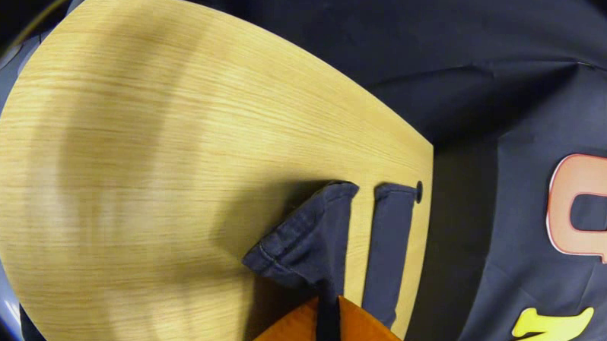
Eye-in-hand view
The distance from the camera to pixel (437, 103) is 0.55 m.
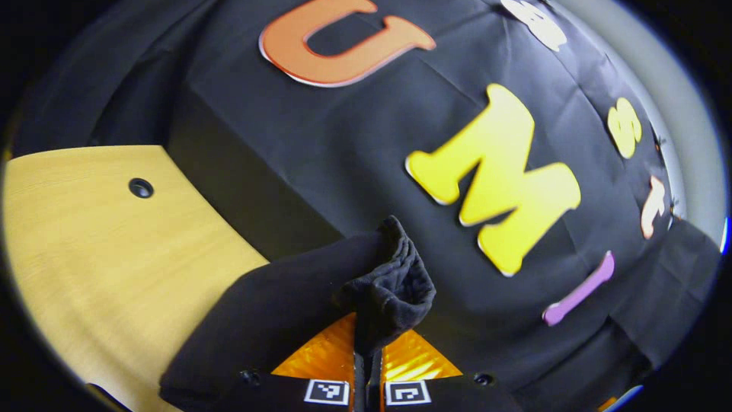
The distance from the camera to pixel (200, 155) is 0.41 m.
